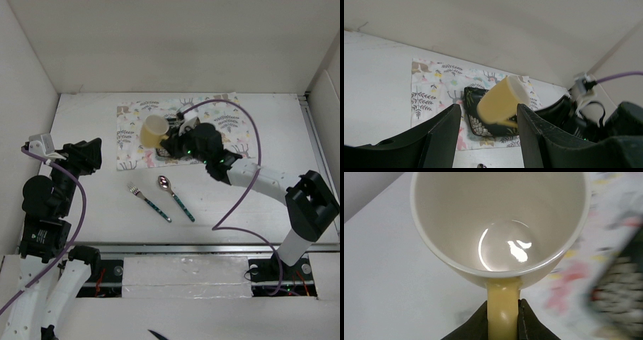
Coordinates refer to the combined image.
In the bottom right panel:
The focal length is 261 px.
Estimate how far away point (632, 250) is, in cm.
32.9
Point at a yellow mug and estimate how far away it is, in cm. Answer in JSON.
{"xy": [501, 198], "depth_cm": 16.9}
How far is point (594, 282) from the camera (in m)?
0.332
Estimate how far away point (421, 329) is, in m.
0.376
